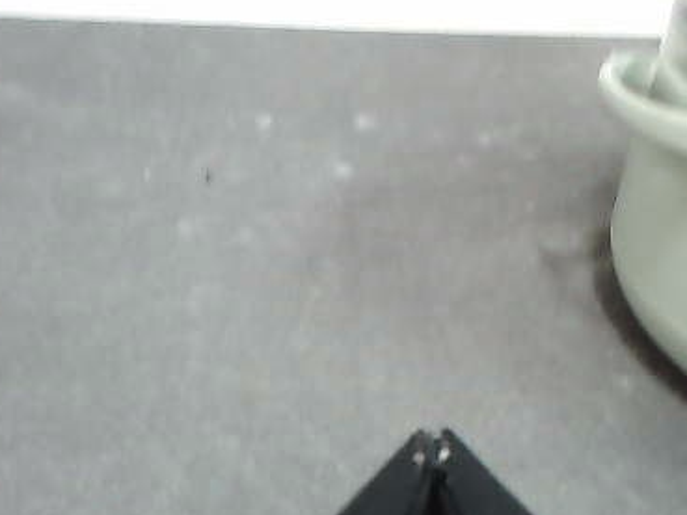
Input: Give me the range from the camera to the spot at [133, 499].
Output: The depth of the spot at [133, 499] is 11in.
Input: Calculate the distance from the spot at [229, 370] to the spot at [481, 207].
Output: A straight line from the spot at [229, 370] to the spot at [481, 207] would be 7in long.
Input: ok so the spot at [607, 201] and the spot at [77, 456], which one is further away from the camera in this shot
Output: Comparing the spot at [77, 456] and the spot at [607, 201], the more distant object is the spot at [607, 201].
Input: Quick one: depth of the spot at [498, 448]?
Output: The depth of the spot at [498, 448] is 12in.
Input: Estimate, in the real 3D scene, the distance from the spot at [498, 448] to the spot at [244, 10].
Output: Taking depth into account, the spot at [498, 448] and the spot at [244, 10] are 20in apart.
